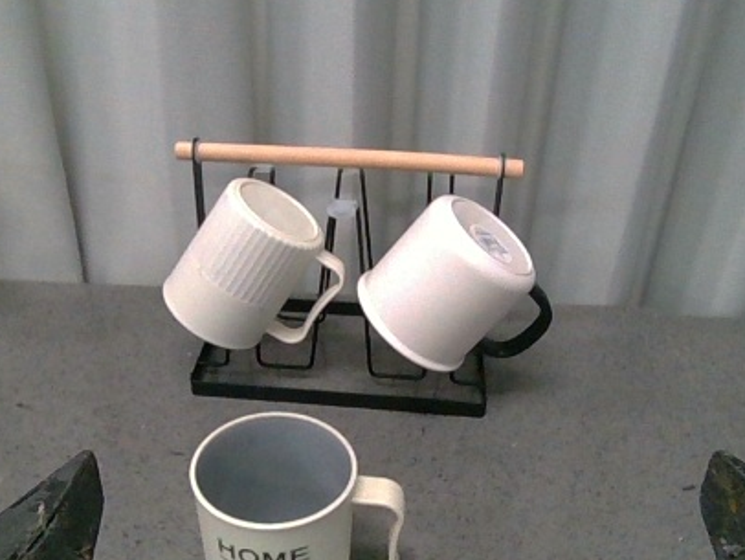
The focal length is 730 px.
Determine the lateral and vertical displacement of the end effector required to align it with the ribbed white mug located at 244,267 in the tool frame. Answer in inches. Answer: The gripper should go 2.5 in to the left and 5.8 in down.
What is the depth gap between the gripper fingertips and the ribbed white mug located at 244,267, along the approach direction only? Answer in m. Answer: Roughly 0.351 m ahead of the tips.
